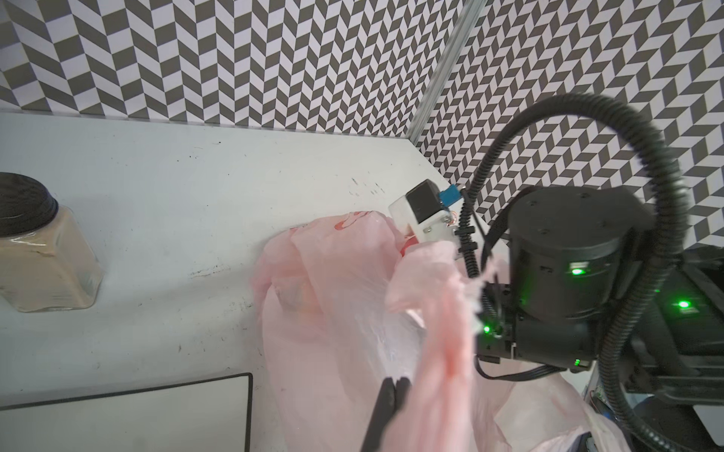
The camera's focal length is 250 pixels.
Camera distance of the spot at <683, 392>? (in cm) Reply in plain English.
Answer:
The picture puts the spot at <683, 392> at a depth of 14.0 cm.
The spot at <151, 384> — depth? (in cm) Reply in plain English.
Answer:
In this image, the depth of the spot at <151, 384> is roughly 21.4 cm.
Say how far the spot at <92, 278> is from the spot at <238, 216>. (in cm) Reply in plain English.
Answer:
The Euclidean distance from the spot at <92, 278> to the spot at <238, 216> measures 15.4 cm.
What's the camera depth reading for the spot at <151, 320>? (in cm) Reply in plain English.
Answer:
The estimated depth of the spot at <151, 320> from the camera is 24.1 cm.
Need the farther of the spot at <238, 216> and the spot at <92, 278> from the camera. Reply in plain English.
Answer:
Of the two, the spot at <238, 216> and the spot at <92, 278>, the farther is the spot at <238, 216>.
distance camera the spot at <160, 328>
(in cm) Reply in plain English.
Answer:
The camera sees the spot at <160, 328> at a depth of 24.0 cm.
What's the distance from my viewpoint to the spot at <190, 92>? (in cm) Reply in plain English.
Answer:
The spot at <190, 92> appears at a camera distance of 41.2 cm.
